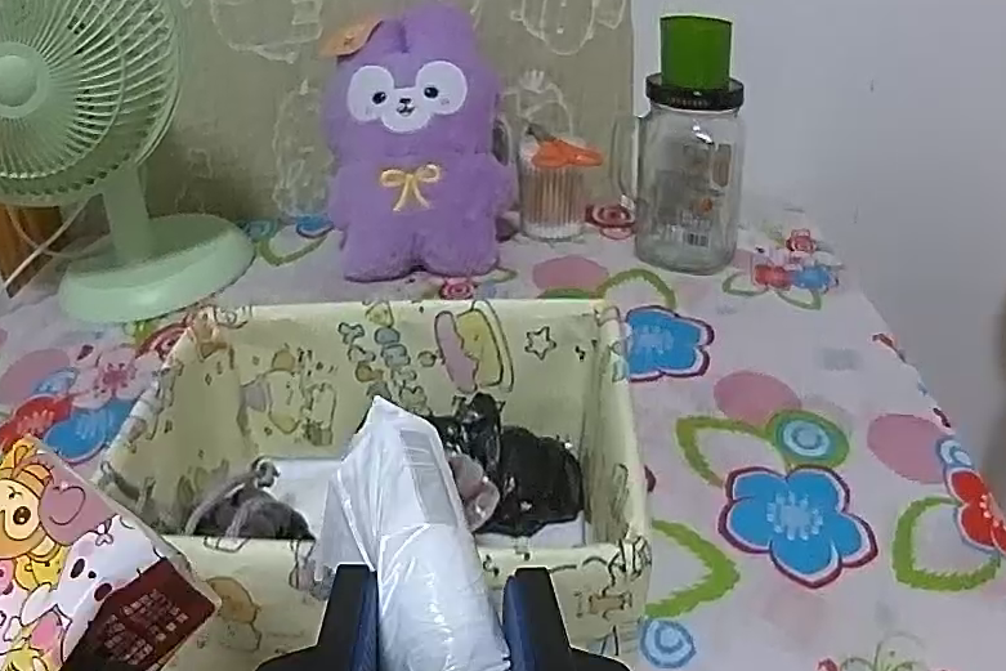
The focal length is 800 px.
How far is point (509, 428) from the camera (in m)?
0.356
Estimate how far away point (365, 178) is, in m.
0.568
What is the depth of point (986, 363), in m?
0.748
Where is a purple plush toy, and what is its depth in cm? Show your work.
Pixel: (419, 187)
Opposite edges: (328, 146), (490, 136)
Span in pixels = √((490 - 328)² + (146 - 136)²) = 162 px
Real span ≈ 12.3 cm
Depth = focal length × real span / span in pixels = 800 × 12.3 / 162 = 60.7 cm
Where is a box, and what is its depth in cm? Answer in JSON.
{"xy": [247, 385], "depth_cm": 38.2}
